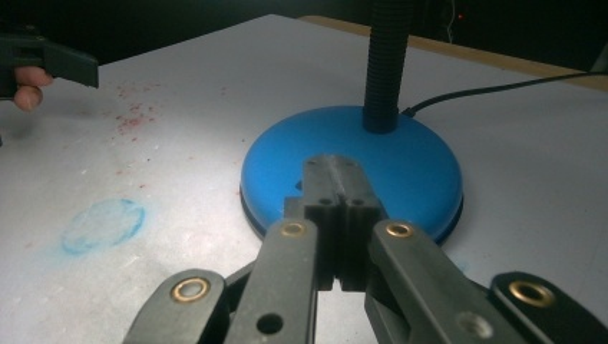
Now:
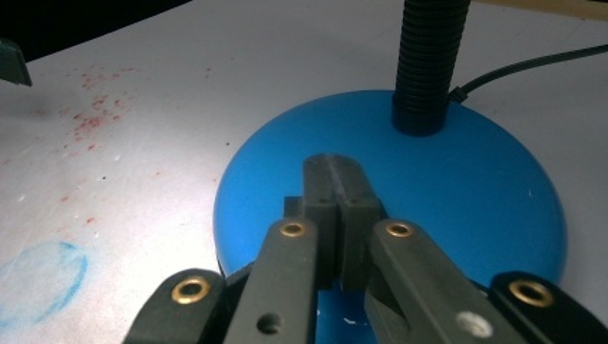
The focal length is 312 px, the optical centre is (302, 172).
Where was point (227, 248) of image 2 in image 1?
[253, 193]
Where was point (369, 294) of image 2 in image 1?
on the gripper
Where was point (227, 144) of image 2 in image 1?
[242, 140]
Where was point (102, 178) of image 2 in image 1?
[147, 160]
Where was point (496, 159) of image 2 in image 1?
[426, 147]
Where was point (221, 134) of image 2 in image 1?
[237, 133]
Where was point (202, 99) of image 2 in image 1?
[221, 109]
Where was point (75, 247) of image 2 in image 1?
[133, 202]
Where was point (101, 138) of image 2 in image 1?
[141, 133]
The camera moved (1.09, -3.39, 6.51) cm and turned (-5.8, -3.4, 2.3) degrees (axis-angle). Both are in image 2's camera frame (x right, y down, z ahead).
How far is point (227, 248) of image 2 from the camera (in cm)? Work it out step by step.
In image 1: (253, 193)
Lens distortion: small
Corrected for the turn = (253, 193) rotated by (5.8, 3.4, -2.3) degrees = (272, 163)
Shift in y = 163 - 248 = -85 px
Pixels from centre = 163 - 172 = -9 px
Depth = (focal length * move down - pixels from centre * move ahead) / shift = (312 * (-3.39) - (-9) * 6.51) / (-85) = (-1057.68 - (-58.59)) / (-85) = -999.09 / (-85) = 11.8 cm
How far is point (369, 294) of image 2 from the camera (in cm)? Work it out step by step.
In image 1: it moves with the camera, so can't triangulate
Estimated depth: about 7.6 cm
